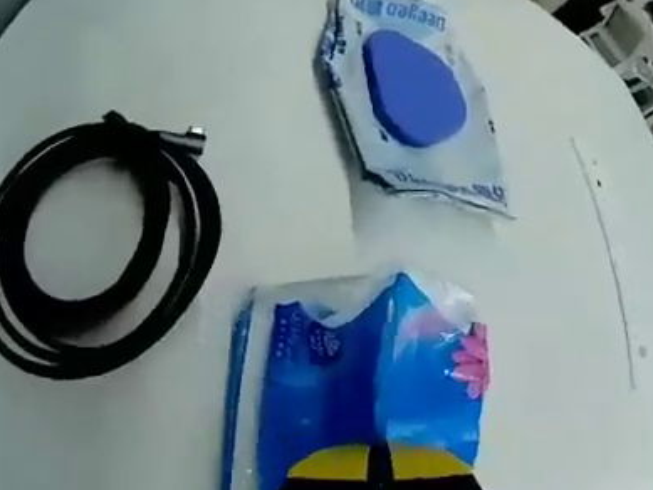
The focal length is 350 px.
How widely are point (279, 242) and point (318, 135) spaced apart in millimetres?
71

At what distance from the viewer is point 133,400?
11.9 cm

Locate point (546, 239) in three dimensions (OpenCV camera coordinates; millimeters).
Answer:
(170, -9, 240)

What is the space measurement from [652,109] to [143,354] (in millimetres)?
3766

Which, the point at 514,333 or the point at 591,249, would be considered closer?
the point at 514,333

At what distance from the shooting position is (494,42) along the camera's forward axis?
0.345 m

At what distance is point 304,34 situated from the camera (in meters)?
0.228

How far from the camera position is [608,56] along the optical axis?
174.9cm

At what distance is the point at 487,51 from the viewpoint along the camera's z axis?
326mm

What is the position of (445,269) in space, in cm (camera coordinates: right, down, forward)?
(6.7, 1.3, 19.3)

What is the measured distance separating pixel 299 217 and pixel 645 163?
705 millimetres

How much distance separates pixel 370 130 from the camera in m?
0.199

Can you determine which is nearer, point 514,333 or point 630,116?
point 514,333

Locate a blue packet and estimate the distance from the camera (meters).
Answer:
(365, 380), 0.109 meters

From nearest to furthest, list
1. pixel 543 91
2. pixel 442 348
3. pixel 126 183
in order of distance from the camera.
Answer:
1. pixel 442 348
2. pixel 126 183
3. pixel 543 91

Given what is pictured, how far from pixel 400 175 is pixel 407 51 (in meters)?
0.125

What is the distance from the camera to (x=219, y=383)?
0.441 feet

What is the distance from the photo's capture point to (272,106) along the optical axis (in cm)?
19.4
